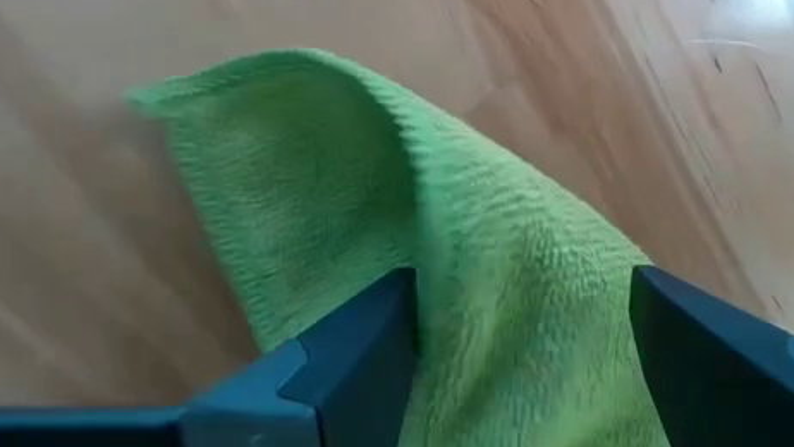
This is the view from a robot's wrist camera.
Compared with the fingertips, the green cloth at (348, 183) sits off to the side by 3.8 cm to the left.
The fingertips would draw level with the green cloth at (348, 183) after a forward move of 1.8 cm.
